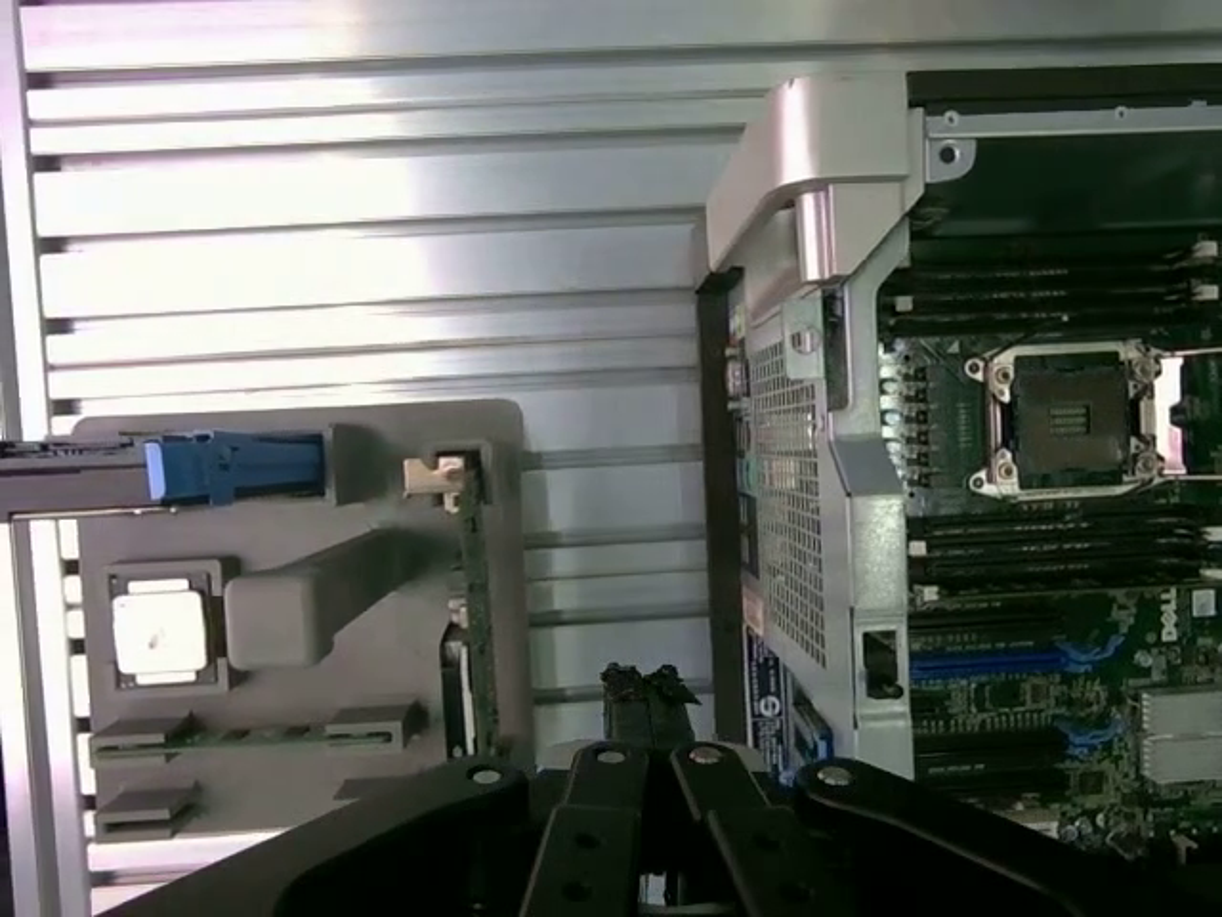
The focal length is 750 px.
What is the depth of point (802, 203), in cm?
21.9
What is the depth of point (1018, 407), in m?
0.362
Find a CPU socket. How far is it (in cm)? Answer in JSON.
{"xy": [1072, 411], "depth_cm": 36.4}
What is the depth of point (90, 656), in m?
0.367
